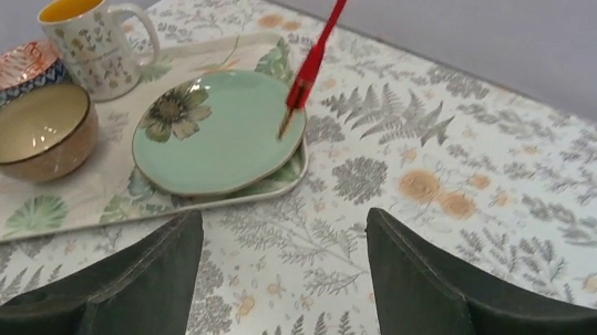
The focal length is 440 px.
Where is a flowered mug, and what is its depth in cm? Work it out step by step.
Location: (81, 25)
Edges: (64, 63), (145, 14)
Span in pixels = sqrt((145 - 64)^2 + (63 - 14)^2) = 95 px
Physical span ≈ 12.1 cm
Distance = focal length * physical span / span in pixels = 440 * 12.1 / 95 = 56.0 cm
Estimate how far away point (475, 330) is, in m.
0.06
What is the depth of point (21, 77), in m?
0.63
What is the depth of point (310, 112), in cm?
53.0
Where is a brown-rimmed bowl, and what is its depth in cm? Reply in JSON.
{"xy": [41, 136], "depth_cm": 51.5}
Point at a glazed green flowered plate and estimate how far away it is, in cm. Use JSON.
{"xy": [204, 142], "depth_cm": 49.9}
